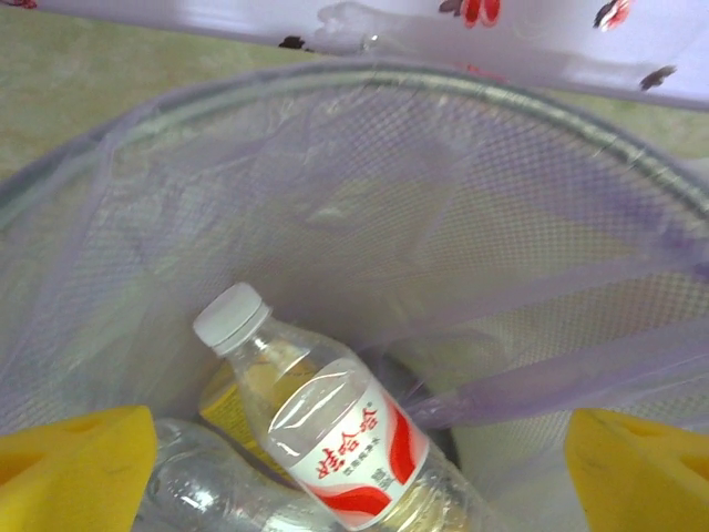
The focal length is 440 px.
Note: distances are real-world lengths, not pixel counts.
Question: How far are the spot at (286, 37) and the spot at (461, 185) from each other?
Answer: Between the spot at (286, 37) and the spot at (461, 185), the distance is 42.8 cm.

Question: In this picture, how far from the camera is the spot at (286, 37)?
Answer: From the lens, the spot at (286, 37) is about 50.9 cm away.

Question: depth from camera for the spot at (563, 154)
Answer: Judging by eye, the spot at (563, 154) is 15.5 cm from the camera.

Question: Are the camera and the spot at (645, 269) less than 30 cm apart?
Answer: Yes

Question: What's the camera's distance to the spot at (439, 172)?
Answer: The spot at (439, 172) appears at a camera distance of 17.1 cm.

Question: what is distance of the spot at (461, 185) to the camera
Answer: The spot at (461, 185) lies at roughly 17.5 cm from the camera.

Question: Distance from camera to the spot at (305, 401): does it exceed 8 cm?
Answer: Yes

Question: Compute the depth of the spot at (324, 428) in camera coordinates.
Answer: The spot at (324, 428) has a depth from the camera of 18.7 cm.

